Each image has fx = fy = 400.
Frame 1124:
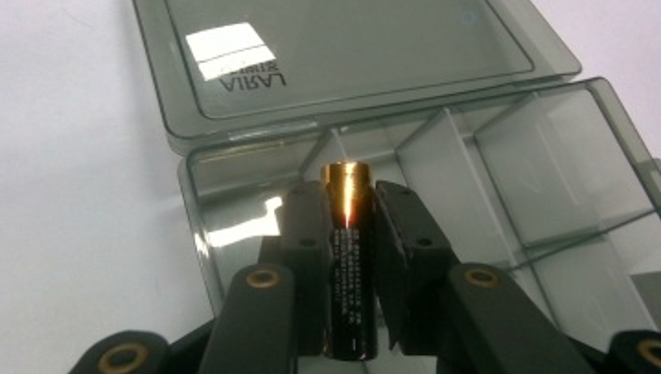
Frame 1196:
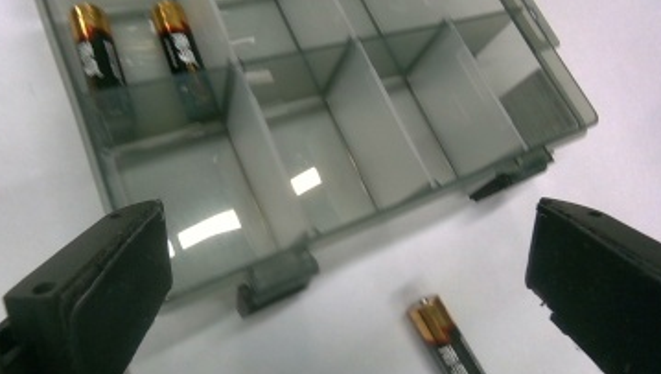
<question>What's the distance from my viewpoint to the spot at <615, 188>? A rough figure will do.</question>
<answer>Depth: 234mm.</answer>
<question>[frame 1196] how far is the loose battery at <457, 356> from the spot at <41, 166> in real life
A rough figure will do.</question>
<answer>Best guess: 169mm.</answer>
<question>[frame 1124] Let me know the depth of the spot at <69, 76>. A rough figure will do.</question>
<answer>I'd estimate 150mm.</answer>
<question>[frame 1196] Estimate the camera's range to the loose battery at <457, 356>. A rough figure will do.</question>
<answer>It's roughly 154mm from the lens.</answer>
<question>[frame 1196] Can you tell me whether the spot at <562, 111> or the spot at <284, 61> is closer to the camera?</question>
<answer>The spot at <284, 61> is in front.</answer>
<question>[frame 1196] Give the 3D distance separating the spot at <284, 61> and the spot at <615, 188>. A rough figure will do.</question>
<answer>It comes to 206mm.</answer>
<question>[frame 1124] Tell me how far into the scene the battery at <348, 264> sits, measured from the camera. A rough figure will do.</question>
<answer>Maybe 94mm.</answer>
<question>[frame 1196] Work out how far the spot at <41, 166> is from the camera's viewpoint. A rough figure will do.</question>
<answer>The camera is 138mm from the spot at <41, 166>.</answer>
